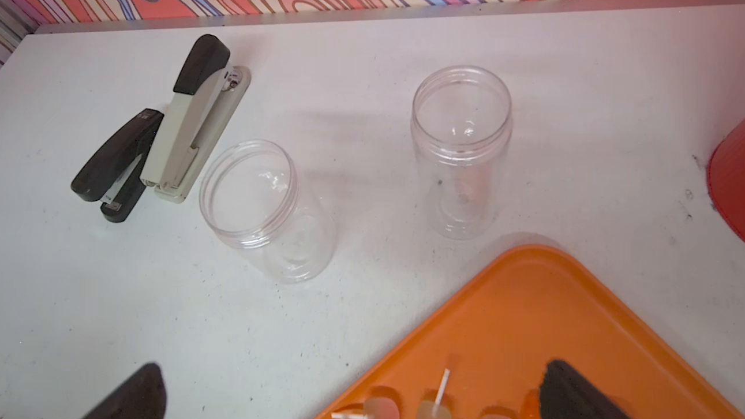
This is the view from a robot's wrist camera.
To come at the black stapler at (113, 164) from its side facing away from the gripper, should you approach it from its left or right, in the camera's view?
left
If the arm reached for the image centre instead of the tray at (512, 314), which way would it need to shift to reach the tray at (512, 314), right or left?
right
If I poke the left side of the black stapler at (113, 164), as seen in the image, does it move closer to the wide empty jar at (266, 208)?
yes
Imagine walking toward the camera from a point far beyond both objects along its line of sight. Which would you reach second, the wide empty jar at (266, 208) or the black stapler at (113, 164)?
the wide empty jar
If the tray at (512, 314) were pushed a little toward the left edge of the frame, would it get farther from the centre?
no
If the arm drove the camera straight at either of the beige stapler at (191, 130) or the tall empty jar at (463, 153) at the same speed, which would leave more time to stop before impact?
the beige stapler
